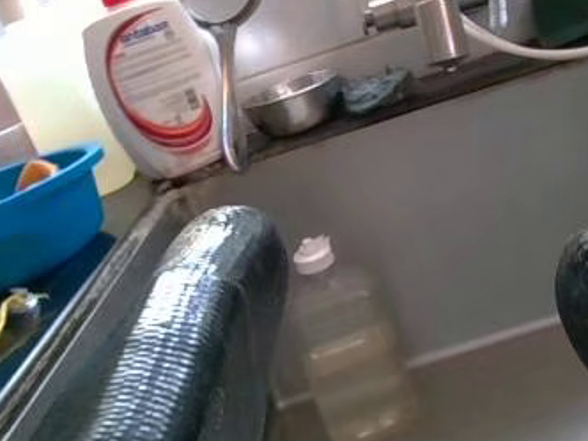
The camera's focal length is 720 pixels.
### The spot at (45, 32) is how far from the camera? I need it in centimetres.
I'd estimate 58.0 cm.

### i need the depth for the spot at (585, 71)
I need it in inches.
Roughly 20.5 in from the viewpoint.

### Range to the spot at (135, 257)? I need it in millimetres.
Around 467 mm.

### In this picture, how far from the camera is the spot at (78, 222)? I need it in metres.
About 0.471 m.

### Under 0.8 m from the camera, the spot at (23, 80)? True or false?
true

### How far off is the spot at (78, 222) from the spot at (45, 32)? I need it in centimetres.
Just about 19.3 cm.

